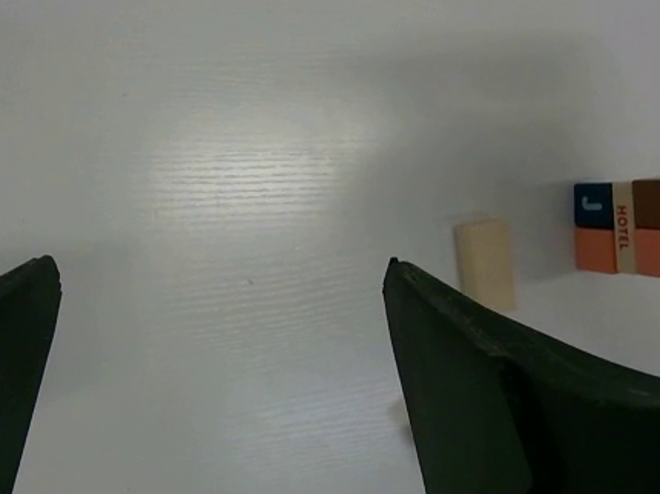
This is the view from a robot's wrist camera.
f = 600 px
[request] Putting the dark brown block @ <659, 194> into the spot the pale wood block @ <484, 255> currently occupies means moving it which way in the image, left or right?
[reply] left
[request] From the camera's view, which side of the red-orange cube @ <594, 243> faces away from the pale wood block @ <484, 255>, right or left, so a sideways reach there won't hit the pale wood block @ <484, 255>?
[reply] right
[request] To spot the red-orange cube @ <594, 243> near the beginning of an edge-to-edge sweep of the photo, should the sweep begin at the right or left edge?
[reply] right
